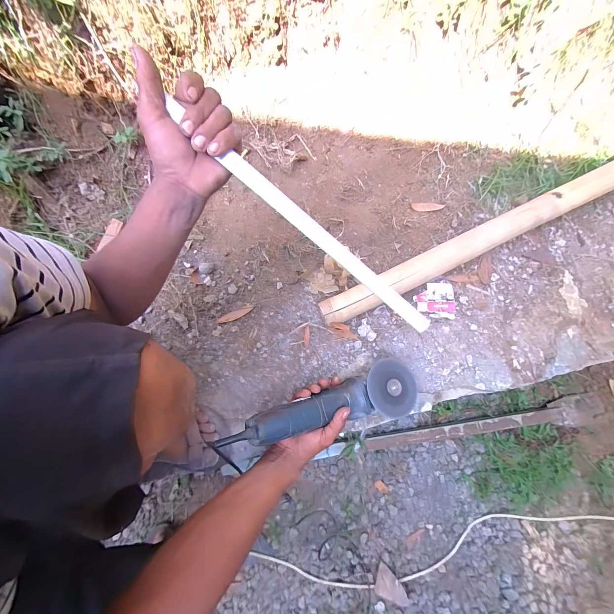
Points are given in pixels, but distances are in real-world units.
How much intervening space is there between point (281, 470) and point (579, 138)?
3.015 ft

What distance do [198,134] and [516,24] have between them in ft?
2.082

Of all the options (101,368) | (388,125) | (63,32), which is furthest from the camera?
(388,125)

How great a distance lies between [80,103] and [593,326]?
1.098 m

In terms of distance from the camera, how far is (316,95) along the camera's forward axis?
600mm

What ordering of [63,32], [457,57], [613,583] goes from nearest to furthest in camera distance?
1. [63,32]
2. [457,57]
3. [613,583]

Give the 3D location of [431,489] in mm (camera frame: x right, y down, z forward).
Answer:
(413, 606, 929)

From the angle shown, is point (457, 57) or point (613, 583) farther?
point (613, 583)

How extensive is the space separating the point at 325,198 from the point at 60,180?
533 mm

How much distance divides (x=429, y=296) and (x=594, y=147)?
51.1cm

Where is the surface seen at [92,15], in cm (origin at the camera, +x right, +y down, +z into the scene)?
(-33.1, -45.1, 43.1)

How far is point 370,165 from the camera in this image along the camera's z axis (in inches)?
23.54

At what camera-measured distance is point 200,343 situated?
570 millimetres

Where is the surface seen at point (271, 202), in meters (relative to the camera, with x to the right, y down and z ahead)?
(-0.042, -0.124, 0.333)

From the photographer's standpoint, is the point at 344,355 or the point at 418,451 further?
the point at 418,451

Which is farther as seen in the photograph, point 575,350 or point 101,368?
point 575,350

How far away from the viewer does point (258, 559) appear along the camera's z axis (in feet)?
2.961

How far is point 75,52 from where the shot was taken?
44.6cm

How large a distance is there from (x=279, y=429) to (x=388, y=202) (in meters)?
0.499

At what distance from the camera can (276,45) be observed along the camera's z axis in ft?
1.754

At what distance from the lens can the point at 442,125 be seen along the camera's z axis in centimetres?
65.9

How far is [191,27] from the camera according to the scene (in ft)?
1.564

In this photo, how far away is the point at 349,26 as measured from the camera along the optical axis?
51.2 cm
